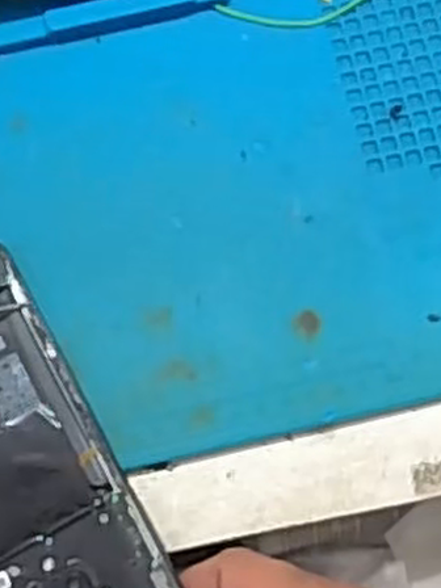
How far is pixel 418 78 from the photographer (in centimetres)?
39.4

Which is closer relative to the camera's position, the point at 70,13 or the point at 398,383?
the point at 398,383

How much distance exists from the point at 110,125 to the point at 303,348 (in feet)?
0.415

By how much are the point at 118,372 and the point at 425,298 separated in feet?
0.409

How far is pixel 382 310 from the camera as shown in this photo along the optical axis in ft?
1.206

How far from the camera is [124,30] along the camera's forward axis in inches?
15.89

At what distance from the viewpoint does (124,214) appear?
38.6 cm

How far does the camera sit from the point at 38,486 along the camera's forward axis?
344mm

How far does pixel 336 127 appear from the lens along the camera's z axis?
389mm

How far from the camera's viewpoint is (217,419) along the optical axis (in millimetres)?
360

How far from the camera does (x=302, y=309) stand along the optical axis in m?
0.369

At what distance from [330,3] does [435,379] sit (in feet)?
0.559

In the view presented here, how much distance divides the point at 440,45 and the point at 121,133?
143 mm

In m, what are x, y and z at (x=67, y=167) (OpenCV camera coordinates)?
(-0.064, -0.054, 0.393)

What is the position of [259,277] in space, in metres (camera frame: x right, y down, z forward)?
(0.016, -0.007, 0.374)

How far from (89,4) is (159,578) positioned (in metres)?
0.236

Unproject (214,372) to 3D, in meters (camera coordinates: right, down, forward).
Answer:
(-0.002, 0.030, 0.365)

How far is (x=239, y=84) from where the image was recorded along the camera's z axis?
0.395m

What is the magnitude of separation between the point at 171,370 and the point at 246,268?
51 millimetres
